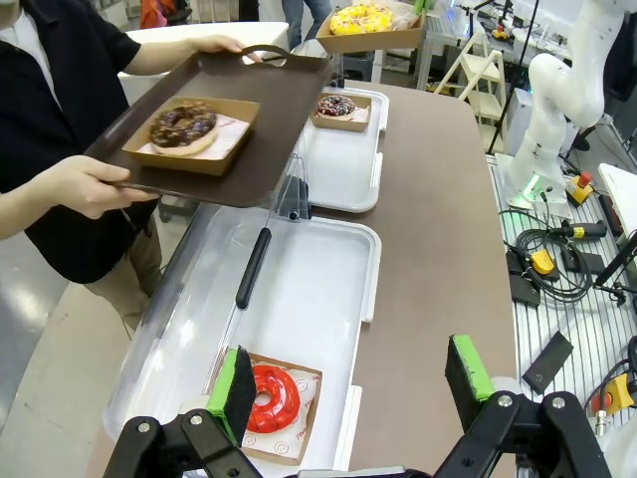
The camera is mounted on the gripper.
Along the viewing direction, how far away is the point at (427, 427) (centimetres)? No need to be exact.
Around 44 centimeters

Between the point at (427, 427) and the point at (541, 237), how far is it (centimetres)? No need to be exact.
Around 65 centimeters

From the point at (124, 290), how far is the point at (348, 418) (centimetres)? No need to be exact.
Around 69 centimeters

What's the depth of the point at (541, 237) in this frame (centimetres)? No need to be exact.
Around 83 centimeters

Depth comparison between the point at (348, 418) and the point at (124, 290): which is farther?
The point at (124, 290)

What's the z-distance of the point at (391, 278) from the camera (centimetres)? No need to be exact.
Around 59 centimeters

So which is further, the point at (600, 310) or the point at (11, 189)?
The point at (600, 310)

